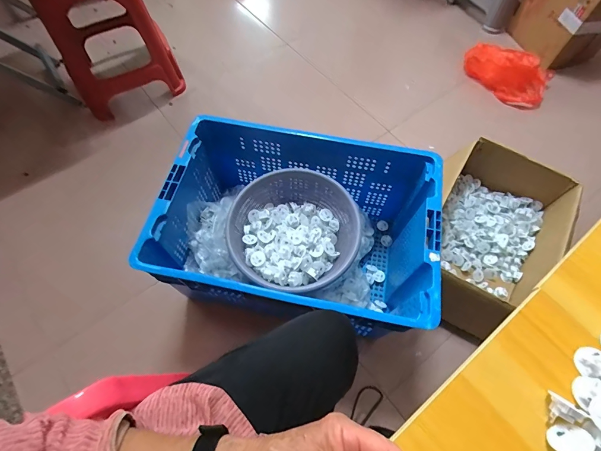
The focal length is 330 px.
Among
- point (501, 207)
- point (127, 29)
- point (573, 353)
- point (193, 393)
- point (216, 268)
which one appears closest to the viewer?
point (573, 353)

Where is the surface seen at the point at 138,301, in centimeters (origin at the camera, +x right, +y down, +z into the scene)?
(-45.3, 21.1, 92.6)

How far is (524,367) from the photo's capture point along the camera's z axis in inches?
13.15

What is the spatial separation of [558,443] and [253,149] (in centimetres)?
75.0

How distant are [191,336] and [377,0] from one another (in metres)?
1.800

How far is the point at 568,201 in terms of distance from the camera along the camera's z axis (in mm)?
898

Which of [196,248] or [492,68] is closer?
[196,248]

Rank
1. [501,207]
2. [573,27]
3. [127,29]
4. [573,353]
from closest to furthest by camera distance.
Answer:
[573,353]
[501,207]
[573,27]
[127,29]

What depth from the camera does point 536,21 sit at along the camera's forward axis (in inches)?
51.43

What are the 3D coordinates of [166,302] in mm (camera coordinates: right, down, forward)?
(-385, 222, 953)

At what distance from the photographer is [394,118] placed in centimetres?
118.4

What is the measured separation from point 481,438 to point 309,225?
54.9 cm

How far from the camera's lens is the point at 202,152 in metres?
0.790

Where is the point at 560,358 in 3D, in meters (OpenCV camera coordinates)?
(0.264, 0.135, 0.337)

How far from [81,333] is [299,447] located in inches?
34.34

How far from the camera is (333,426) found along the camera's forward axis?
270 millimetres

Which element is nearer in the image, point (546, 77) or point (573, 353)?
point (573, 353)

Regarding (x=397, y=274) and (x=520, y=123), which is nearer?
(x=397, y=274)

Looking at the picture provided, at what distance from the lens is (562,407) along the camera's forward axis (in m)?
0.300

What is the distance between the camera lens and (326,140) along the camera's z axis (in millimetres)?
797

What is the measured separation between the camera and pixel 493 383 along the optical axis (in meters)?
0.327

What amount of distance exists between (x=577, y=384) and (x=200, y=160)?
0.749 meters

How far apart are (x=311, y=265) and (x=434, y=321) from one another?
0.271 meters
